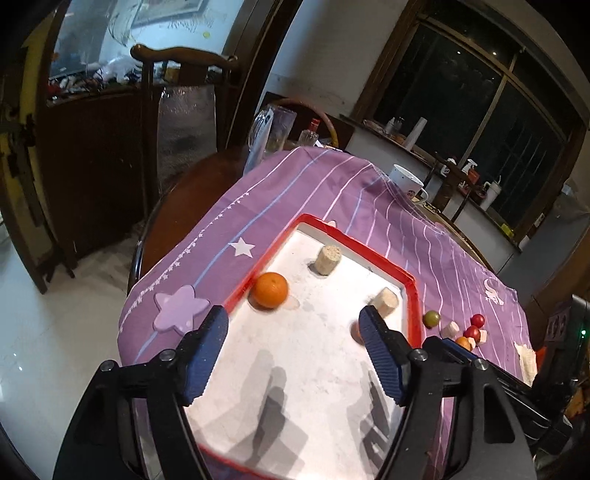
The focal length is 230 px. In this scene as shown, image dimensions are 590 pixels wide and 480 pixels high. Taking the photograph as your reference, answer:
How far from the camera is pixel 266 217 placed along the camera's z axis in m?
0.33

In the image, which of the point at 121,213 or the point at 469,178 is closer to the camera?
the point at 121,213

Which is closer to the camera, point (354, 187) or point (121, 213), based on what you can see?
point (354, 187)

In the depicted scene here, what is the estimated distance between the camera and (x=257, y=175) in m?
0.37

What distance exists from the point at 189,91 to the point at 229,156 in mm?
217

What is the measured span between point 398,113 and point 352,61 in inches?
20.66

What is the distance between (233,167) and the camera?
0.48 metres

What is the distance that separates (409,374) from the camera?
6.4cm

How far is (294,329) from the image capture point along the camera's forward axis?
0.21 metres

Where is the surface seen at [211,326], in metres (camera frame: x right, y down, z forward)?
(-0.037, 0.035, 0.092)

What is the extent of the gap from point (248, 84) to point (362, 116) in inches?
34.13

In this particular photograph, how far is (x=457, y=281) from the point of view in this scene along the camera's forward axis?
0.41 metres

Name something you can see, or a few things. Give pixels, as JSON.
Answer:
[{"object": "wooden chair", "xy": [184, 59]}]

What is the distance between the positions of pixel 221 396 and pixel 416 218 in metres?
0.62

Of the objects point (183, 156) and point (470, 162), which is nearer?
point (183, 156)

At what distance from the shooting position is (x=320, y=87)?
1.40 meters

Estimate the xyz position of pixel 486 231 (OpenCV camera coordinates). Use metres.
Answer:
(1.556, -0.133, 1.338)

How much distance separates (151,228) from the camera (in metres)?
0.27
